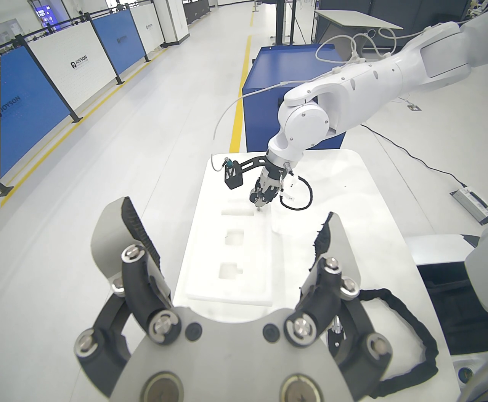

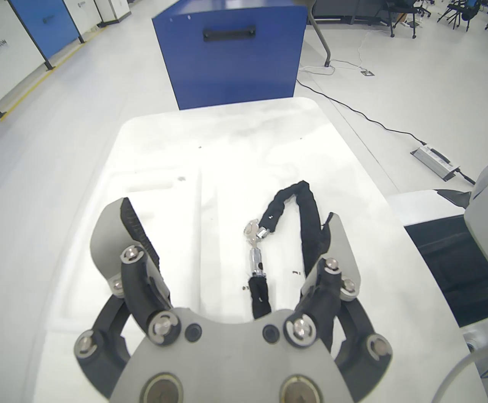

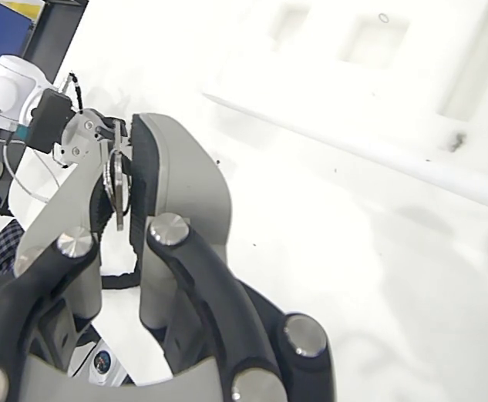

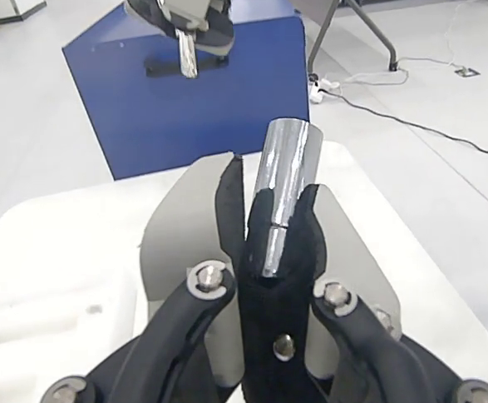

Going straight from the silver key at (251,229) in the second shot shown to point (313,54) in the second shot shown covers 292 cm.
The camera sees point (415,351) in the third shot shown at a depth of 35 cm.
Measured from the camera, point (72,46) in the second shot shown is 346 cm away.
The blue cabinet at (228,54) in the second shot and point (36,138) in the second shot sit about 222 cm from each other.
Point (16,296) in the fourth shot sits 48 cm from the camera.
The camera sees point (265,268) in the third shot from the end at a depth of 28 cm.
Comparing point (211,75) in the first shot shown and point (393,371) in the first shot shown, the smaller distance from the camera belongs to point (393,371) in the first shot shown.
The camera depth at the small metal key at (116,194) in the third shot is 11 cm.
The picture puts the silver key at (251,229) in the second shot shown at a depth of 32 cm.
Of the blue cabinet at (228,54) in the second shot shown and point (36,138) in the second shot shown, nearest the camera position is the blue cabinet at (228,54) in the second shot shown.
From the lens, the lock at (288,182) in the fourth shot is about 12 cm away.
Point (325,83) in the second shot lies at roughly 182 cm from the camera.
